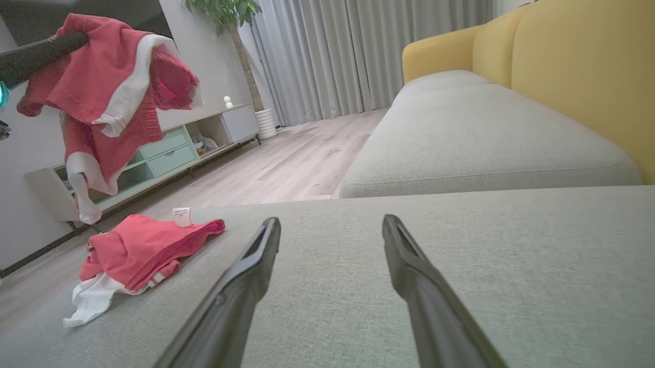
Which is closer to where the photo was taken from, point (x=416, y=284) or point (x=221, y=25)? Point (x=416, y=284)
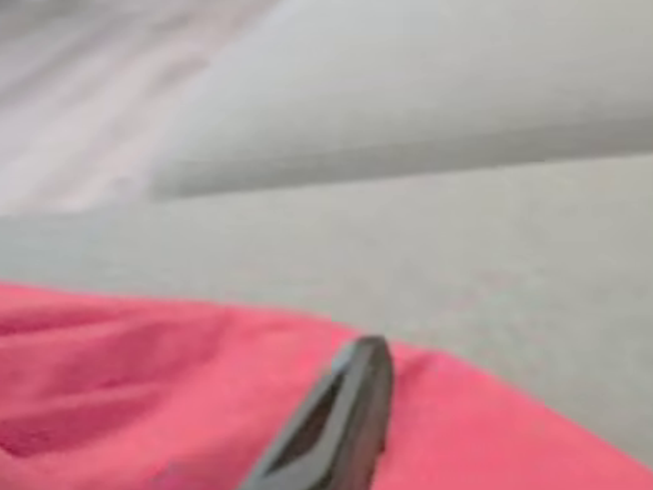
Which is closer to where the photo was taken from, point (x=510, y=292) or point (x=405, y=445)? Point (x=405, y=445)
